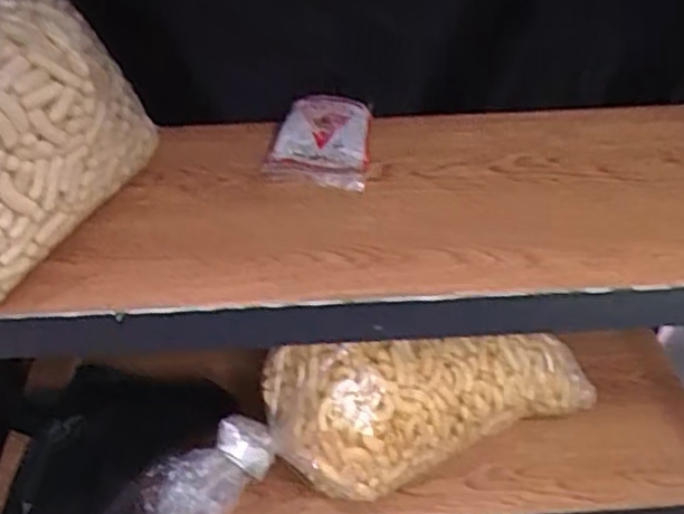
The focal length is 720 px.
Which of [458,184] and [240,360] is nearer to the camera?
[458,184]

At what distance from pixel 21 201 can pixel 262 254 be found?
207mm

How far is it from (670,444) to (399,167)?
1.806 feet

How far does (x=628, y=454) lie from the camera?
3.149 feet

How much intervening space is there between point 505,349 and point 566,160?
23.5 cm

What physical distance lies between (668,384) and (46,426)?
0.874m

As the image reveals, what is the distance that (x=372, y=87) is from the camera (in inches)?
40.44

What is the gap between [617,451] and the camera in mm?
962

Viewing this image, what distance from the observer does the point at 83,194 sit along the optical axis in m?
0.607

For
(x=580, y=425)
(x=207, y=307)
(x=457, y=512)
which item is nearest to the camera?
(x=207, y=307)

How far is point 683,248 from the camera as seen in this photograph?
0.671m

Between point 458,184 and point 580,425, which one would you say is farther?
point 580,425

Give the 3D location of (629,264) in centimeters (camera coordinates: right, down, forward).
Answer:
(25.9, 0.7, 64.9)

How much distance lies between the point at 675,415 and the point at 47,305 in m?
0.857

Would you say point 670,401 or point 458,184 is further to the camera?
point 670,401

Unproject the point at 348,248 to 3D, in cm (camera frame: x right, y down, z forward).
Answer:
(0.6, -0.8, 67.6)

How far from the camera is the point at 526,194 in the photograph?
757mm

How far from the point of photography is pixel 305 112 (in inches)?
31.77

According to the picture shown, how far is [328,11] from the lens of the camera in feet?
3.046

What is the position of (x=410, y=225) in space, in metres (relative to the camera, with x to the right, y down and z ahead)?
(0.065, -0.030, 0.687)

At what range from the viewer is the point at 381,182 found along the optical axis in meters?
0.767

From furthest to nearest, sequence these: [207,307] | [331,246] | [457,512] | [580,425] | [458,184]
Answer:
[580,425] > [457,512] > [458,184] > [331,246] > [207,307]

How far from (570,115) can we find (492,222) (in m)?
0.278
